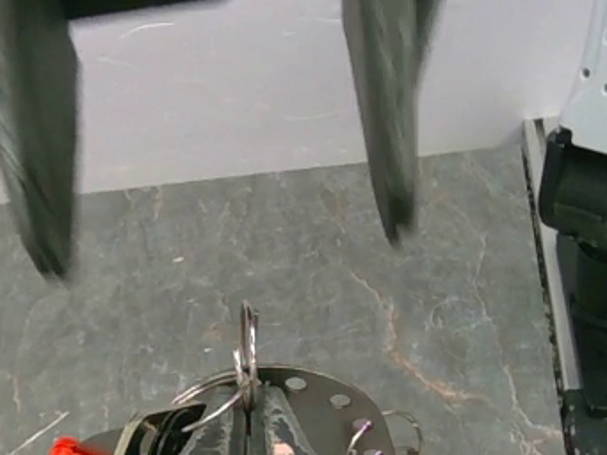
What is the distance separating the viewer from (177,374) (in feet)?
1.988

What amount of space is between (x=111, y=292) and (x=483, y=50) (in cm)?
43.1

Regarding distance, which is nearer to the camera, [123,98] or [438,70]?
[438,70]

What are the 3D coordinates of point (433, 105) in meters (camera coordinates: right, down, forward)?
(0.133, -0.124, 0.822)

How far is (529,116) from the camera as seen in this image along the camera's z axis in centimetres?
81.6

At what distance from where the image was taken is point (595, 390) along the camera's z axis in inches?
19.80

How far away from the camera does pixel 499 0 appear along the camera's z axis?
75.4 centimetres

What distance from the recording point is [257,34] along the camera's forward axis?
80.6 centimetres

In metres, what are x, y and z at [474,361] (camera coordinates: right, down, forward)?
(0.123, 0.098, 0.557)

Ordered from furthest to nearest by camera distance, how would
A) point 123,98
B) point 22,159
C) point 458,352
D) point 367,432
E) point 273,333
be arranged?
point 123,98 > point 273,333 > point 458,352 > point 367,432 > point 22,159

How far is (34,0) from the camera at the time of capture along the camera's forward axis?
14.7 cm

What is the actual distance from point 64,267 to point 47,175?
0.052 ft

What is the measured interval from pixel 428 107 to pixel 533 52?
0.370ft

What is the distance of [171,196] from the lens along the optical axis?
0.850m

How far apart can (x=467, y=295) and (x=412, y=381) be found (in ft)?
0.332

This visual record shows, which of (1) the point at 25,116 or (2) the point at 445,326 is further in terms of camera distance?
(2) the point at 445,326

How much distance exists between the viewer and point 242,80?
83.5cm

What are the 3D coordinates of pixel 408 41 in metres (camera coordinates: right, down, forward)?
(0.017, -0.030, 0.130)

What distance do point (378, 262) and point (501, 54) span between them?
10.16 inches

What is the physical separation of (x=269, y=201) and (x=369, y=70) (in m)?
0.670

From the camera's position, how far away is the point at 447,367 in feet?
1.826

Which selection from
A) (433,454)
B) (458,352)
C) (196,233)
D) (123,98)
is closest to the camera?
(433,454)

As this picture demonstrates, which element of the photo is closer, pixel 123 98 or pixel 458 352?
pixel 458 352
